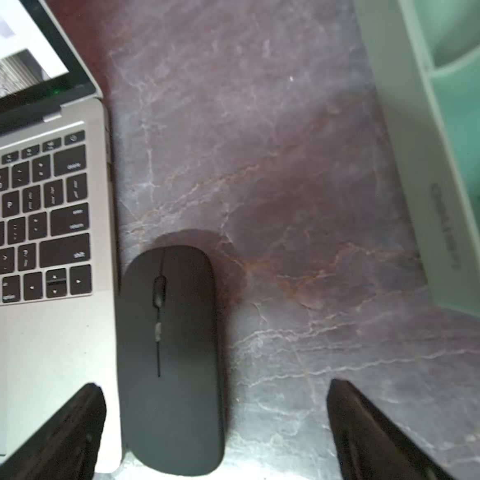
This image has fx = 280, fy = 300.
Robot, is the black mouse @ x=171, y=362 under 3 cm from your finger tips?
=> No
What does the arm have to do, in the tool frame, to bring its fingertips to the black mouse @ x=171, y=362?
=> 2.4 cm to the left; 3.4 cm down; 4.4 cm forward
